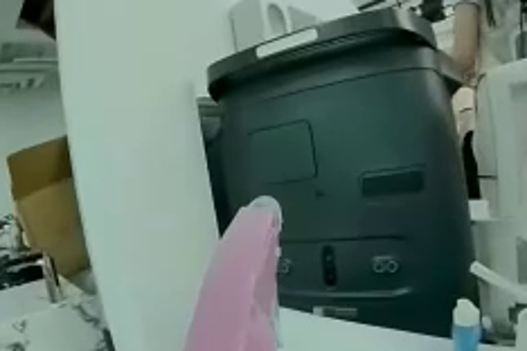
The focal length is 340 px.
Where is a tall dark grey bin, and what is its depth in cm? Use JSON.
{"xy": [334, 115], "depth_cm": 64.9}
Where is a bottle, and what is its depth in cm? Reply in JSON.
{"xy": [465, 316], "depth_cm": 32.4}
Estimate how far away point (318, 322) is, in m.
0.547
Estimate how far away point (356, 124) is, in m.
0.630
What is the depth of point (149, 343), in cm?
65.9
